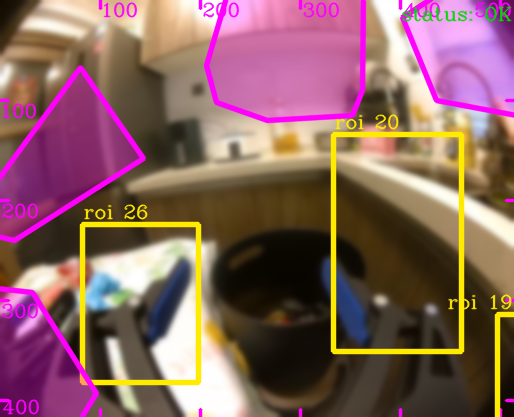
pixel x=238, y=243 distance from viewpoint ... 34.6 centimeters
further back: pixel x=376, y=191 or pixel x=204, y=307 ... pixel x=376, y=191
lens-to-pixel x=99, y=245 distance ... 86.5 centimeters
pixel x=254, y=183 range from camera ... 82.8 centimeters
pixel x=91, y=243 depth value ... 86.8 centimeters
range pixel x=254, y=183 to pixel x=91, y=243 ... 101.4 centimeters
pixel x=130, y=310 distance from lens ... 6.3 centimeters
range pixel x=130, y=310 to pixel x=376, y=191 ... 46.4 centimeters
